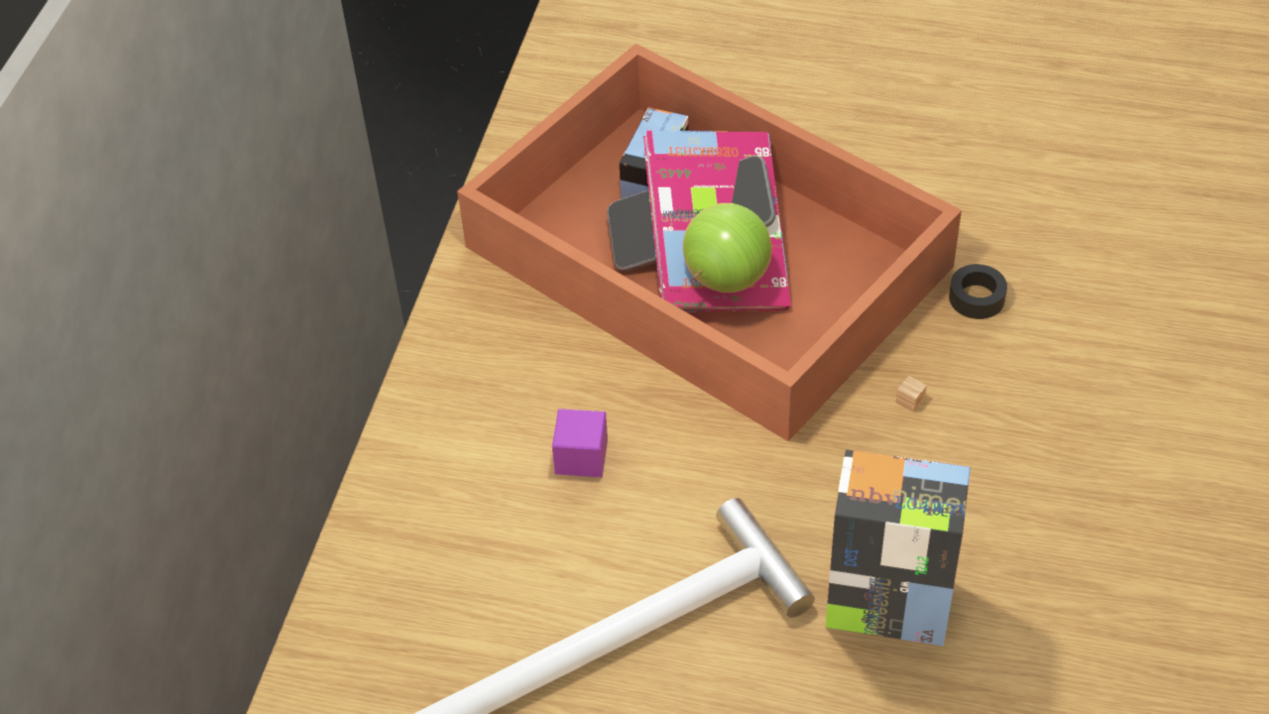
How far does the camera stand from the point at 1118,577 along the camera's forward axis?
4.983 feet

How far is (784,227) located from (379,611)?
1.792 ft

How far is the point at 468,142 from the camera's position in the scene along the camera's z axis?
3.236 meters

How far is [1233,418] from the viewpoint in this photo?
1619 millimetres

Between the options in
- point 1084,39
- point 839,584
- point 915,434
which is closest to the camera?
point 839,584

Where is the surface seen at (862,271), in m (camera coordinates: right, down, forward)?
(0.212, -0.080, 1.741)

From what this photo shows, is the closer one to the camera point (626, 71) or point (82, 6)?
point (82, 6)

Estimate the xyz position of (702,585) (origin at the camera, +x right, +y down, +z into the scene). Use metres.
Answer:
(0.054, 0.183, 1.498)

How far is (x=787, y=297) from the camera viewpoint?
1703 mm

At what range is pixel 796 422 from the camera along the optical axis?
161.4 cm

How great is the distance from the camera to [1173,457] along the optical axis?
1.594 m

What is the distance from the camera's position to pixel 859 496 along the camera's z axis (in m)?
1.389

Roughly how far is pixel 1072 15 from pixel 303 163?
91.7cm

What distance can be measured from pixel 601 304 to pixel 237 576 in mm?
793

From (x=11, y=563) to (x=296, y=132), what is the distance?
713mm

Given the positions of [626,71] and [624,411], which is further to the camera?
[626,71]

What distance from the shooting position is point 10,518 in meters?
1.685
